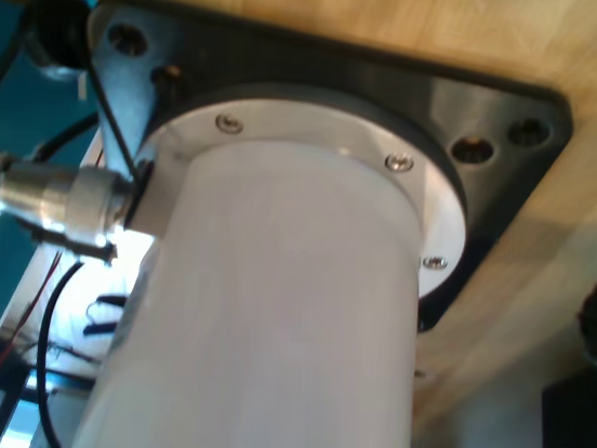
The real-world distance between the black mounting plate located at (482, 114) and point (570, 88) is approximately 0.025 meters.
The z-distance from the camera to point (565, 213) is 0.236 meters.
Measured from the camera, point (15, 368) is 2.603 meters away.
